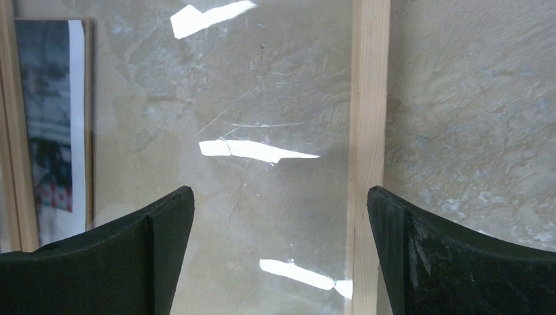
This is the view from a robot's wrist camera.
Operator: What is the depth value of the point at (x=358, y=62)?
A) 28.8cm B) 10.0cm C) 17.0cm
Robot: C
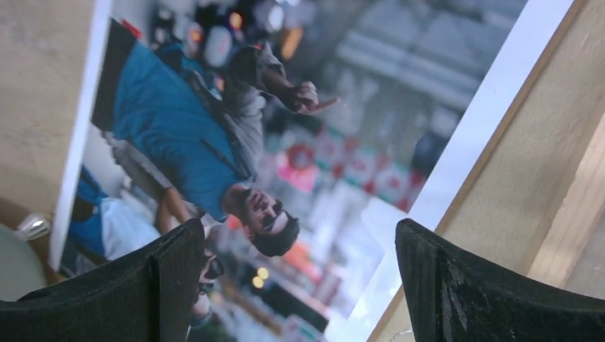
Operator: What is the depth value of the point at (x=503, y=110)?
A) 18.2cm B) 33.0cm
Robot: A
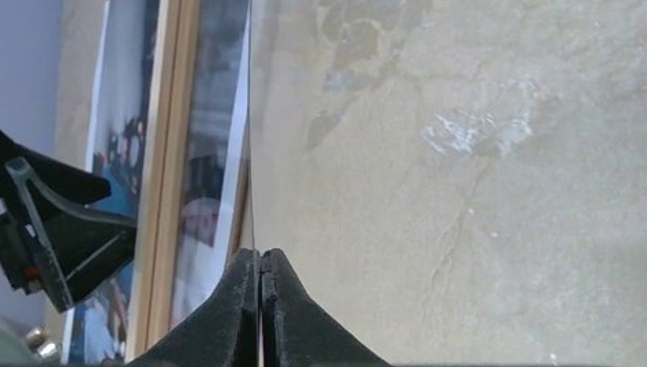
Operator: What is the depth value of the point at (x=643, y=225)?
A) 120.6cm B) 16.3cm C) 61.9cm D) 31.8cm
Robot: B
